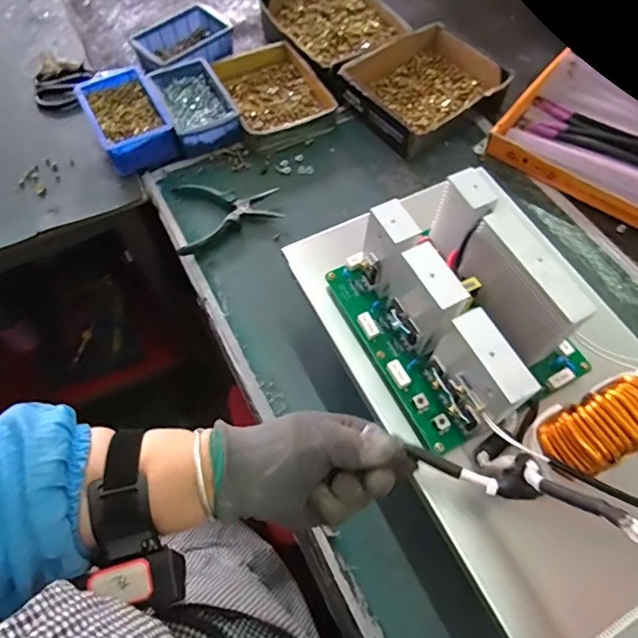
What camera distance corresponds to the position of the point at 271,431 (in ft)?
1.147

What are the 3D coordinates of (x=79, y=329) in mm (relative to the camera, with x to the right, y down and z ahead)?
(-531, 24, 1078)

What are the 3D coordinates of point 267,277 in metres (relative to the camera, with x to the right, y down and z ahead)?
(-0.064, -0.052, 0.611)

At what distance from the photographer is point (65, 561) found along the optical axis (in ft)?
0.984

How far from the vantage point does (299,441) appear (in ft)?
1.104

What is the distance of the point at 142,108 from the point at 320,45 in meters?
0.298

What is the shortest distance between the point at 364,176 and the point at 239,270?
236mm

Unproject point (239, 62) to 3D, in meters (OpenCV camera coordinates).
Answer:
(-0.129, -0.414, 0.786)

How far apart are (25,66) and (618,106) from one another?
0.949 meters

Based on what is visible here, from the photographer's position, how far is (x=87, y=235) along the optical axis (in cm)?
69.9

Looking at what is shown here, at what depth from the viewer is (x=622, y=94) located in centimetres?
74.4

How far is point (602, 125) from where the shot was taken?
0.727 meters

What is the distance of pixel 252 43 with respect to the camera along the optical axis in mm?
839

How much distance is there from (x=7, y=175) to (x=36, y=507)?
0.600 metres

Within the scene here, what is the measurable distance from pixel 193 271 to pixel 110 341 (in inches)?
22.27

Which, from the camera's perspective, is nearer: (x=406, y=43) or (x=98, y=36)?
(x=406, y=43)

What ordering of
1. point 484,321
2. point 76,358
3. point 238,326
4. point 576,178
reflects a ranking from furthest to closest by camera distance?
point 76,358 > point 576,178 > point 238,326 > point 484,321

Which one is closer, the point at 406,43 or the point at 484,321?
the point at 484,321

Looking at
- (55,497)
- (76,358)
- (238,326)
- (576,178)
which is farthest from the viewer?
(76,358)

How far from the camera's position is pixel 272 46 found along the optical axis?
0.786 m

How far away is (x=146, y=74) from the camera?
724 millimetres

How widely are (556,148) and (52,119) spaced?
0.759 meters
